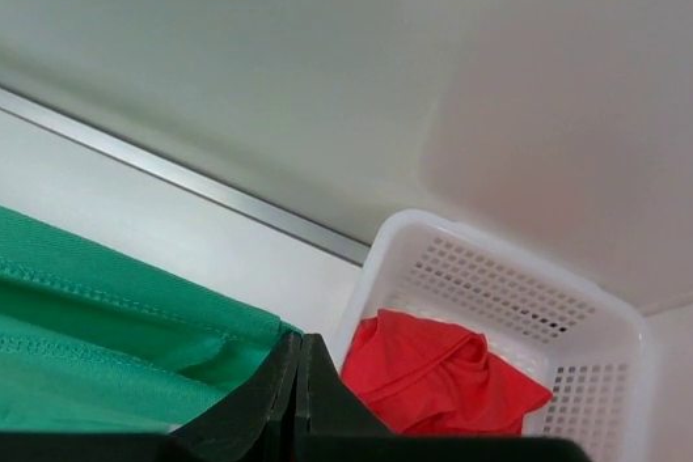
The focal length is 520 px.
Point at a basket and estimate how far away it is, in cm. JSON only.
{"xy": [432, 267], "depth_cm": 49.6}
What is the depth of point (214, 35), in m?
0.361
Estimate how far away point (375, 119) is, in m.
0.380
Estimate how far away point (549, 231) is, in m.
0.423
